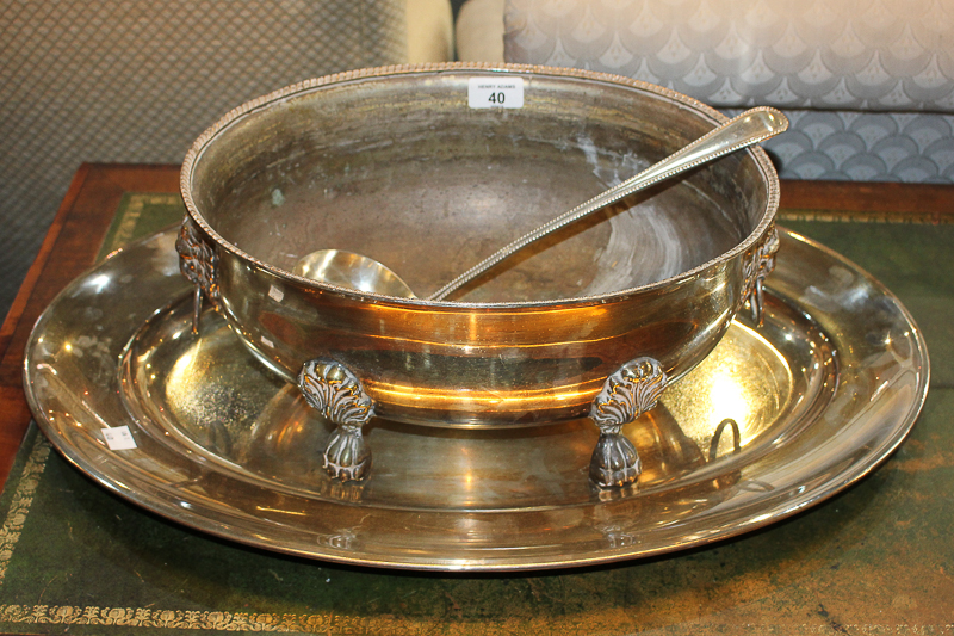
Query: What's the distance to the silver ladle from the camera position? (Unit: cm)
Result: As far as I can tell, the silver ladle is 88.8 cm from the camera.
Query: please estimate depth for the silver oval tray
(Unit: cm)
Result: In this image, the depth of the silver oval tray is roughly 82.0 cm.
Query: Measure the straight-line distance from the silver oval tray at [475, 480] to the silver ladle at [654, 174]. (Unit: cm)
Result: A straight line from the silver oval tray at [475, 480] to the silver ladle at [654, 174] would be 23.5 cm long.
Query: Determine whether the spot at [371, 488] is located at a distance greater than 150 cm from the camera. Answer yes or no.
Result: No
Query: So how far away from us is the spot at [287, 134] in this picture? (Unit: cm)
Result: The spot at [287, 134] is at a depth of 91.9 cm.
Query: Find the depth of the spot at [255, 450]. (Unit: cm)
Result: In this image, the depth of the spot at [255, 450] is roughly 85.0 cm.
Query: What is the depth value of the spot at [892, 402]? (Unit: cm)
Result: The depth of the spot at [892, 402] is 85.3 cm.
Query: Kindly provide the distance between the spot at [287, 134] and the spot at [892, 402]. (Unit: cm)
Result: Going straight from the spot at [287, 134] to the spot at [892, 402] covers 43.4 cm.
